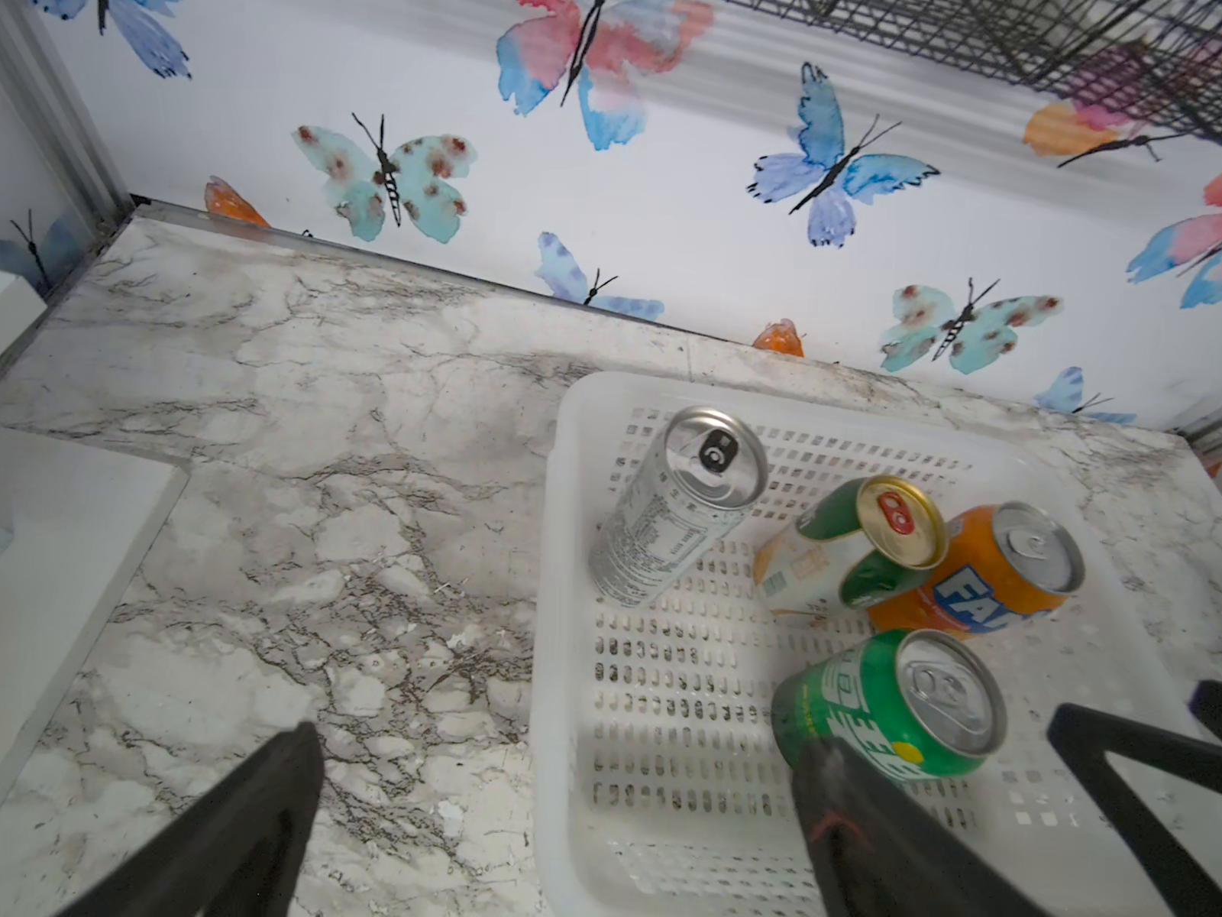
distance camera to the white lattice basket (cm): 30
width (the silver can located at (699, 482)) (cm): 5
